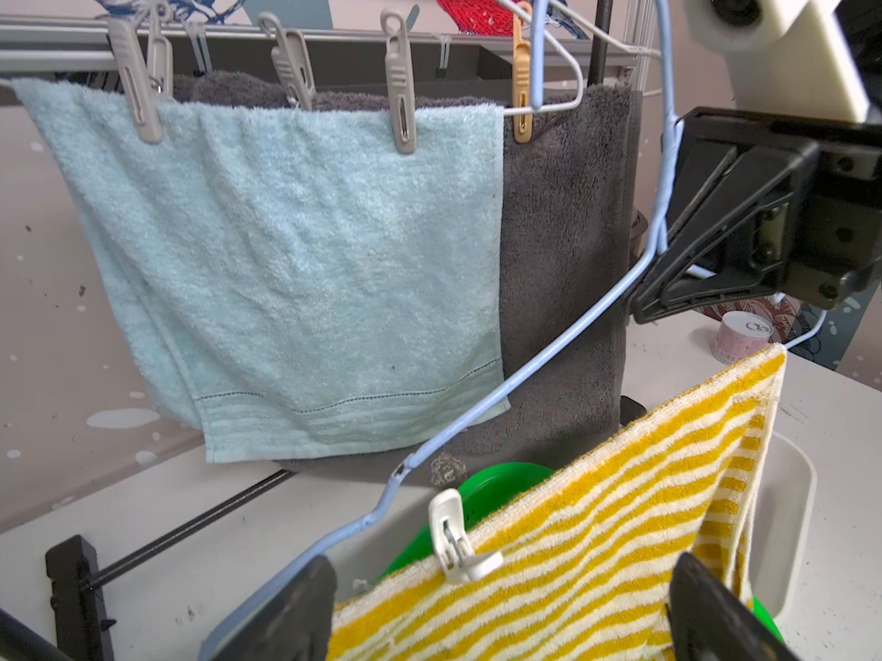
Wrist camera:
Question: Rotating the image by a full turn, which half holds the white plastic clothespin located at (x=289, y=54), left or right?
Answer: left

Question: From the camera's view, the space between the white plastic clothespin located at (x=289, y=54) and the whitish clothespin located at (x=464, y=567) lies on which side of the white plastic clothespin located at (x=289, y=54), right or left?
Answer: right

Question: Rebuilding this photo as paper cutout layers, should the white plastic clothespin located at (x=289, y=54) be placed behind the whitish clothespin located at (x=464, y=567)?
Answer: yes

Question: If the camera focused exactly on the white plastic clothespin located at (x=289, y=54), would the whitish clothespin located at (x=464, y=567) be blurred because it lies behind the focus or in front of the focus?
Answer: in front of the focus

